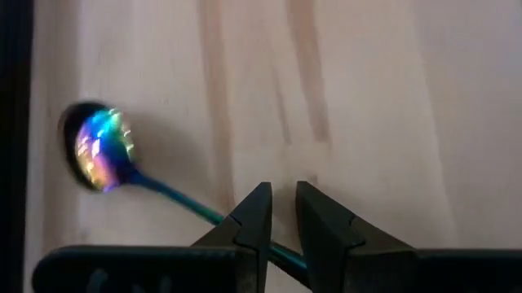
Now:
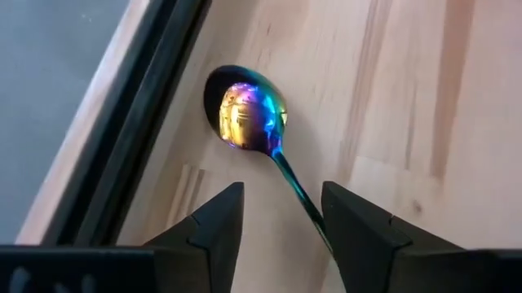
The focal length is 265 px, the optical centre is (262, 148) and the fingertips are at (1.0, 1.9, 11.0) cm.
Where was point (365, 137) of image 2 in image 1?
[236, 126]
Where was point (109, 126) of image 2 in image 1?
out of view
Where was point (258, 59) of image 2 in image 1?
[100, 86]
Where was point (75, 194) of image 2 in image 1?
out of view
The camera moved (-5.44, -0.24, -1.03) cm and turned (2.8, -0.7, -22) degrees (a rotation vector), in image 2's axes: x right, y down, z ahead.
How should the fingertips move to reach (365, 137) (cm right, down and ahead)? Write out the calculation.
Match in image 1: (236, 126)
Lens distortion: small
With the camera's turn undone = (236, 126) rotated by (-2.8, 0.7, 22) degrees = (247, 131)
Parallax in x = 247 - 365 = -118 px
Pixels from centre = 247 - 262 = -15 px
Depth = (focal length * move right - pixels from centre * move ahead) / parallax = (265 * (-5.44) - (-15) * (-1.03)) / (-118) = (-1441.6 - 15.45) / (-118) = -1457.05 / (-118) = 12.3 cm
Right of the camera = (x - centre x) * depth / focal length = (365 - 262) * 12.3 / 265 = 4.8 cm
Down from the camera = (y - centre y) * depth / focal length = (137 - 148) * 12.3 / 265 = -0.5 cm
From the fingertips = (right, down, depth) - fingertips = (4.8, -0.5, 12.3) - (1.0, 1.9, 11.0) = (3.8, -2.4, 1.3) cm
Between the fingers? no
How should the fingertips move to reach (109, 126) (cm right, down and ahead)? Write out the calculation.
Match in image 1: out of view, so can't triangulate
Estimated depth: about 10.6 cm
Right of the camera = (x - centre x) * depth / focal length = (109 - 262) * 10.6 / 265 = -6.1 cm
Down from the camera = (y - centre y) * depth / focal length = (126 - 148) * 10.6 / 265 = -0.9 cm
From the fingertips = (right, down, depth) - fingertips = (-6.1, -0.9, 10.6) - (1.0, 1.9, 11.0) = (-7.1, -2.8, -0.4) cm
Between the fingers? no
